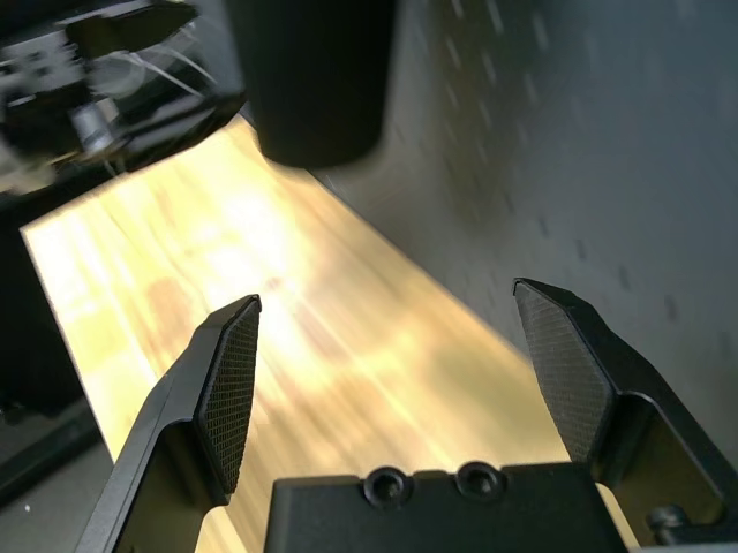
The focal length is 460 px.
Is pixel x=536, y=404 nearer the camera than pixel x=693, y=431 is?
(a) Yes
(b) No
Answer: b
Which of pixel x=522, y=475 or pixel x=369, y=440 is the shorter distance from the camera?
(a) pixel x=369, y=440
(b) pixel x=522, y=475
Answer: b
What's the depth to pixel x=506, y=499?
(a) 6.0 centimeters
(b) 9.1 centimeters
(c) 4.0 centimeters
Answer: a
I'm trying to figure out how much farther back pixel x=427, y=457 is than pixel x=633, y=438. Any idea?
(a) 240.1 centimeters
(b) 110.8 centimeters
(c) 23.6 centimeters
(d) 51.1 centimeters
Answer: c
Could you work out the distance between pixel x=633, y=438 and pixel x=427, y=457?
(a) 14.3 centimeters
(b) 25.5 centimeters
Answer: b
What is the true 3D distance from pixel x=522, y=475 to pixel x=506, y=499?
Answer: 0.5 centimeters
Distance from pixel x=536, y=404 to pixel x=693, y=431?
(a) 13.4 centimeters
(b) 6.5 centimeters
(c) 27.9 centimeters
Answer: c
